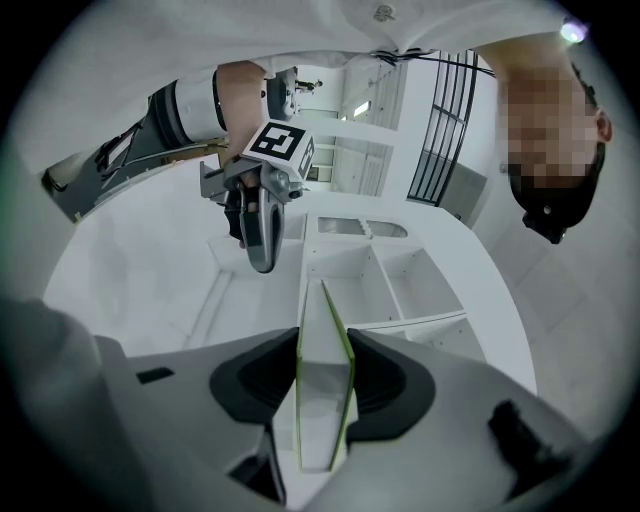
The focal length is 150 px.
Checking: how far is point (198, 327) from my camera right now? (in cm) 52.2 cm.
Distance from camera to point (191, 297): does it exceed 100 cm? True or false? False.
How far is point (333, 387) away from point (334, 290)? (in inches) 27.9 in.
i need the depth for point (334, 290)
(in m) 0.777 m.
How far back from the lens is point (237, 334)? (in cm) 55.7 cm.
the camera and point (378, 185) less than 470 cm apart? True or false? True.
